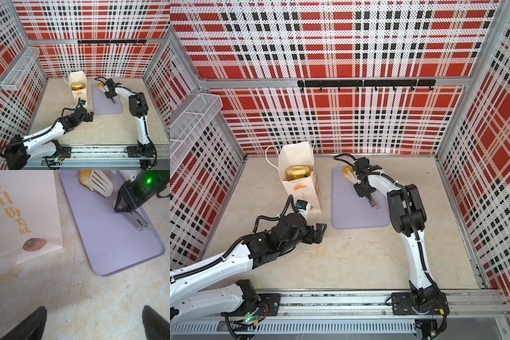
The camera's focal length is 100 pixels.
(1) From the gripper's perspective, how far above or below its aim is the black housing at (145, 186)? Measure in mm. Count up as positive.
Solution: +116
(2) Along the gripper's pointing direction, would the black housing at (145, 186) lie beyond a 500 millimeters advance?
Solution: Nope.
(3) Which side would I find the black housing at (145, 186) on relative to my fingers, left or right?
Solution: right
